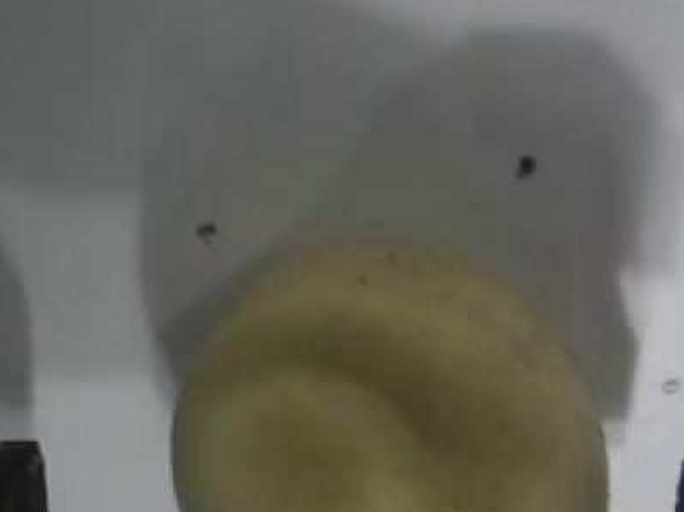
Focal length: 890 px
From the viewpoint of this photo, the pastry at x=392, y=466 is 0.09m away.
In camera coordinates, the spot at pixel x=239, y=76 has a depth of 0.11m.
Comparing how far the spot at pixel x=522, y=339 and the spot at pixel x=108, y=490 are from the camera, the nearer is the spot at pixel x=522, y=339.
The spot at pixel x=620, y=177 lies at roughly 0.12m from the camera.
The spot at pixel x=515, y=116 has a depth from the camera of 0.11m.
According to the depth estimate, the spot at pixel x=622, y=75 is 0.11m from the camera.
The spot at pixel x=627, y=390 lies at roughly 0.12m from the camera.
